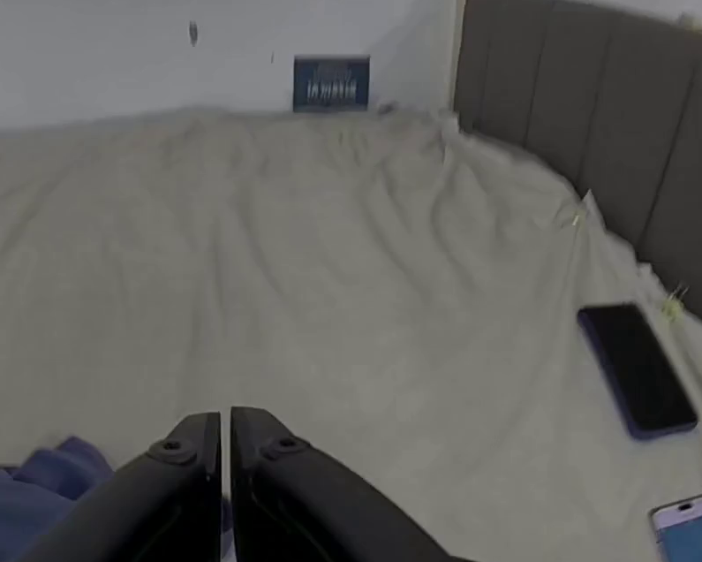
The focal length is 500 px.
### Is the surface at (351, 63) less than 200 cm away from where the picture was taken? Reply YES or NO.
YES.

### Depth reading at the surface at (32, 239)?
The surface at (32, 239) appears at a camera distance of 52.1 cm.

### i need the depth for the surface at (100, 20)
Seen from the camera, the surface at (100, 20) lies at a depth of 86.1 cm.

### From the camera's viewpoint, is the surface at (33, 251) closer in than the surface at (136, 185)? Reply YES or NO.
YES.

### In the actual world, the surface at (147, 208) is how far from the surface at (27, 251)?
As the crow flies, the surface at (147, 208) to the surface at (27, 251) is 17.0 cm.

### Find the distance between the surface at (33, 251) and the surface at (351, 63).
The surface at (33, 251) and the surface at (351, 63) are 82.1 cm apart.

